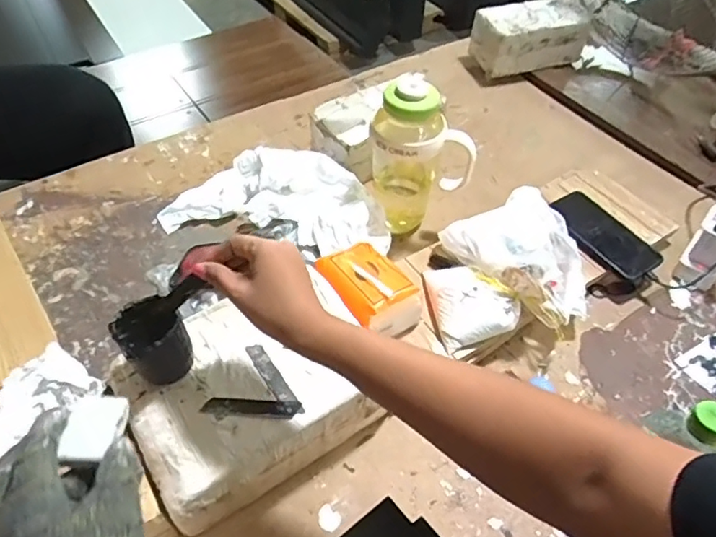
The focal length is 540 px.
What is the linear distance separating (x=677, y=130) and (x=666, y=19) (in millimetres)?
285

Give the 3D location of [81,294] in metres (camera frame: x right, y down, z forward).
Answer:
(-0.392, 0.036, 0.771)

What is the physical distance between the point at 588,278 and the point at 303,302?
0.49 meters

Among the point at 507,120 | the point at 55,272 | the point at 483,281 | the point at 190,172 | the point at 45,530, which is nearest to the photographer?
the point at 45,530

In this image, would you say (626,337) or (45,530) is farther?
(626,337)

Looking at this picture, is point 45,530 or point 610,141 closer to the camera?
point 45,530

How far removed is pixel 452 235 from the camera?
75.7 centimetres

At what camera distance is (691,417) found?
0.45 metres

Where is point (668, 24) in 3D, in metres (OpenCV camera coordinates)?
(0.670, -0.526, 1.176)

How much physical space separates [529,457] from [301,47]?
1.89 m

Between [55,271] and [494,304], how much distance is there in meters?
0.62

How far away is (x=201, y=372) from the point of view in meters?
0.58

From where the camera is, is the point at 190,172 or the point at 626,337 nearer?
the point at 626,337

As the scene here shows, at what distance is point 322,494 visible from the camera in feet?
1.96

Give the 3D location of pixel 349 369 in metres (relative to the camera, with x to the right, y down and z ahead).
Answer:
(-0.007, 0.081, 0.439)

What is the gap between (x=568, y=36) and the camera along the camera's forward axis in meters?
1.17

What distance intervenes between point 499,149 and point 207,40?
1775 mm

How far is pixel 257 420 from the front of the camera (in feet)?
1.79

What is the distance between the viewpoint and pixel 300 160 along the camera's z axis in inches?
34.10

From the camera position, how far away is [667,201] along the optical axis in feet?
3.36

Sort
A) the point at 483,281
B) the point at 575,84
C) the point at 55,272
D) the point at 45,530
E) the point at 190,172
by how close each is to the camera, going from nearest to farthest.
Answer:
the point at 45,530
the point at 483,281
the point at 55,272
the point at 190,172
the point at 575,84

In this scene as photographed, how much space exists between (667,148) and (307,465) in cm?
88.4

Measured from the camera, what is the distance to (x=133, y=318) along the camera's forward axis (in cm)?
56.2
